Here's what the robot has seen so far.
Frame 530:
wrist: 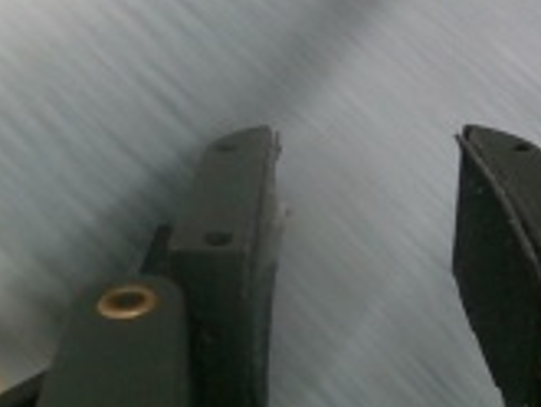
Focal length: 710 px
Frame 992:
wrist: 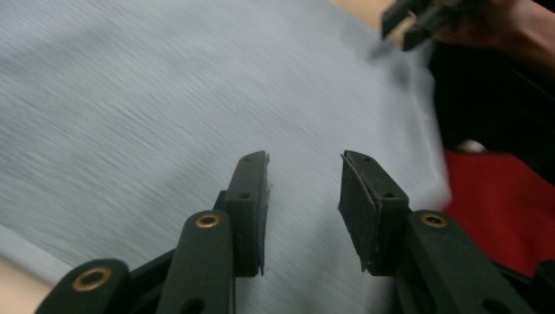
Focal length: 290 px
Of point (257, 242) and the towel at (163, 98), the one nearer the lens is point (257, 242).
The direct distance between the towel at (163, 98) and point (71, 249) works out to 9.6cm.
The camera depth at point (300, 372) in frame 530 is 12.9cm.
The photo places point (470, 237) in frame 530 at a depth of 9.9cm.
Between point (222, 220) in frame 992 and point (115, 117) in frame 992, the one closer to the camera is point (222, 220) in frame 992.
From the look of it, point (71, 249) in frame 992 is 11.3cm from the camera.
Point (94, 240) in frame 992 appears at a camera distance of 12.0cm.
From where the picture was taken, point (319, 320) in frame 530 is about 13.3cm away.
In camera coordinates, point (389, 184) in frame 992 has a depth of 8.0cm.
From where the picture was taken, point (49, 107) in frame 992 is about 14.2cm away.
